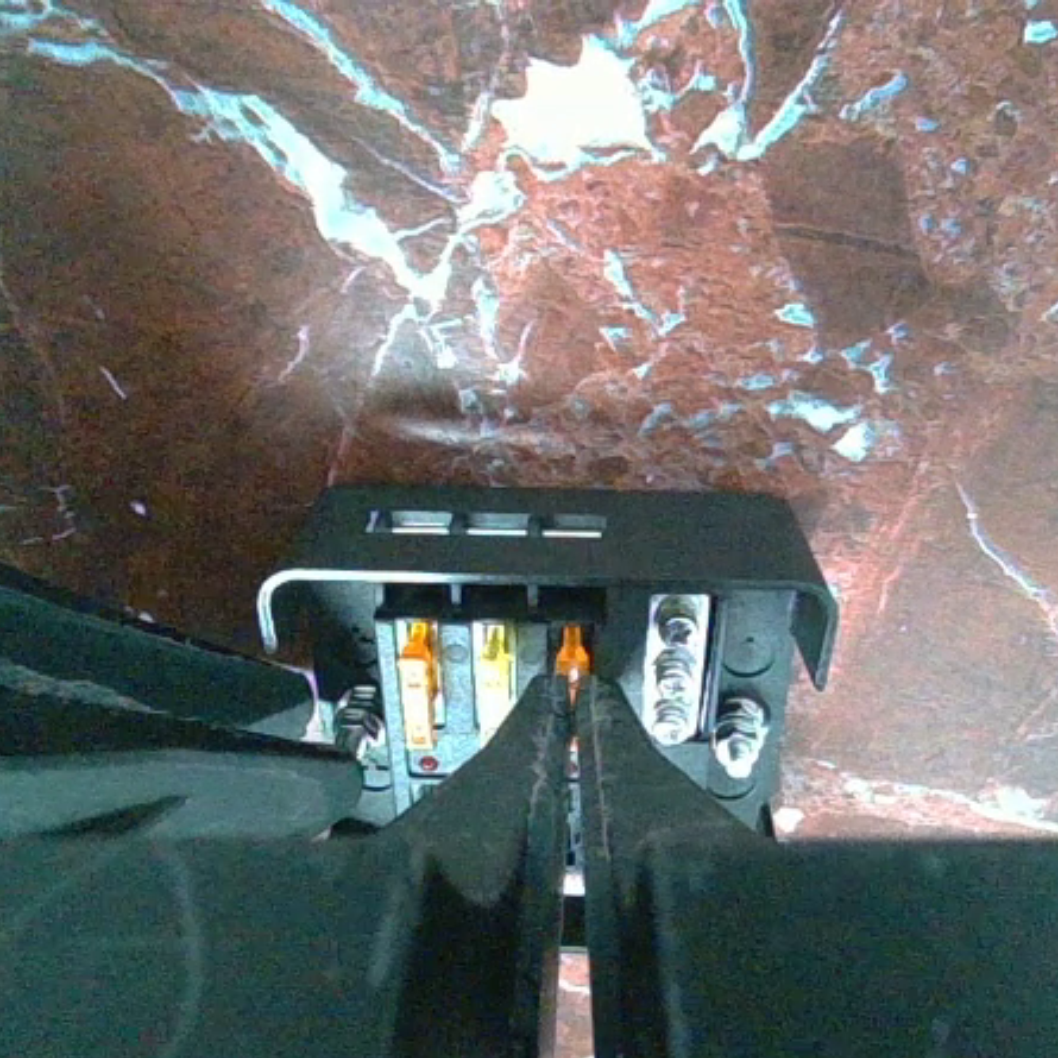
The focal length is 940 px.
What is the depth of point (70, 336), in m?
0.152
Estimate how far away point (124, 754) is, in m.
0.121
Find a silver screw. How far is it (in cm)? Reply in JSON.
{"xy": [742, 714], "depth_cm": 16.9}
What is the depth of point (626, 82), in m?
0.131
